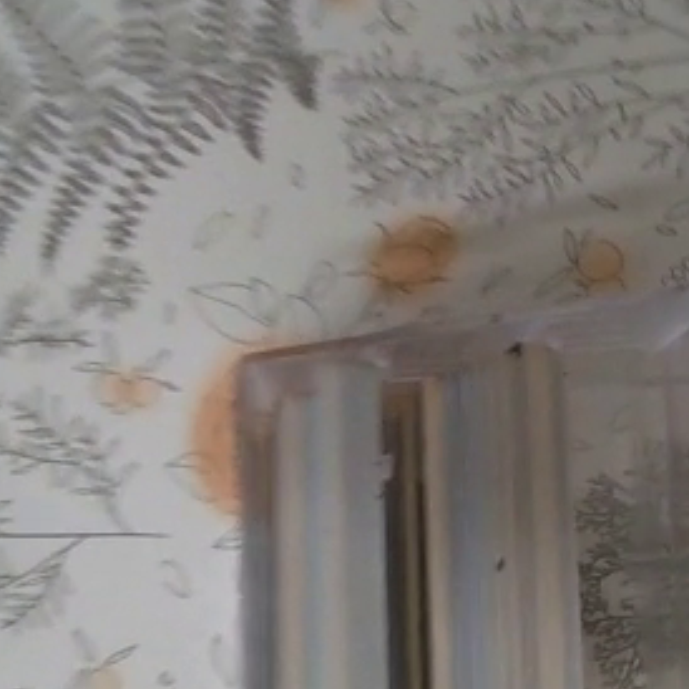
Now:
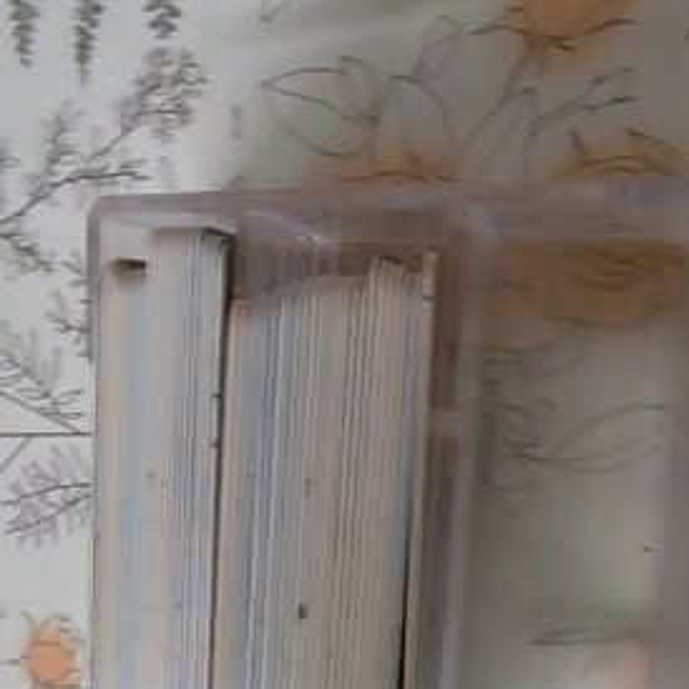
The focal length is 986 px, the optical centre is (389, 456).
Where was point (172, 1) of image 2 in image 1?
[127, 226]
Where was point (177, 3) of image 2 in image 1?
[131, 228]
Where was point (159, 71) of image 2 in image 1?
[111, 272]
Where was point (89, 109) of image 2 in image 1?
[48, 291]
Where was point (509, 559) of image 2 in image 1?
hidden
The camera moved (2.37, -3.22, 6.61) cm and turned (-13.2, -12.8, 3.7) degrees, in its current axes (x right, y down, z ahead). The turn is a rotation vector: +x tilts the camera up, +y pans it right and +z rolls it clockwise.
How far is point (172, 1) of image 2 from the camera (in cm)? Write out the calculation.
Same point in image 1: (127, 226)
Lens distortion: small
With the camera's turn undone = (127, 226) rotated by (13.2, 12.8, -3.7) degrees = (320, -7)
Parallax in x = 320 - 172 = 148 px
Pixels from centre = 320 - 389 = -69 px
Depth = (focal length * move right - pixels from centre * move ahead) / parallax = (986 * 2.37 - (-69) * 6.61) / 148 = (2336.82 - (-456.09)) / 148 = 2792.91 / 148 = 18.9 cm
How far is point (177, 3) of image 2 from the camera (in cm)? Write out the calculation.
Same point in image 1: (131, 228)
Lens distortion: small
With the camera's turn undone = (131, 228) rotated by (13.2, 12.8, -3.7) degrees = (324, -5)
Parallax in x = 324 - 177 = 147 px
Pixels from centre = 324 - 389 = -65 px
Depth = (focal length * move right - pixels from centre * move ahead) / parallax = (986 * 2.37 - (-65) * 6.61) / 147 = (2336.82 - (-429.65)) / 147 = 2766.47 / 147 = 18.8 cm
